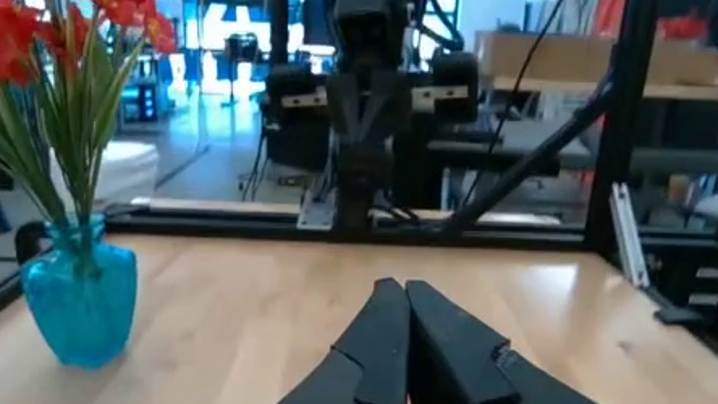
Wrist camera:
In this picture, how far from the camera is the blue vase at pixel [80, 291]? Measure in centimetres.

42.3 centimetres

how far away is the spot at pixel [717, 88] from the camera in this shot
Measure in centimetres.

217.7 centimetres

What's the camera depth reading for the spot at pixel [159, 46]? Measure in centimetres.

34.7 centimetres

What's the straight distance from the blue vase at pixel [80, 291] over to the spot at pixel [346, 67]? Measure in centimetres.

29.3 centimetres

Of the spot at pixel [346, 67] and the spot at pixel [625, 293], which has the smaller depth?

The spot at pixel [346, 67]

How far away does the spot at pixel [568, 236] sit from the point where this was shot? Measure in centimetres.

78.3 centimetres

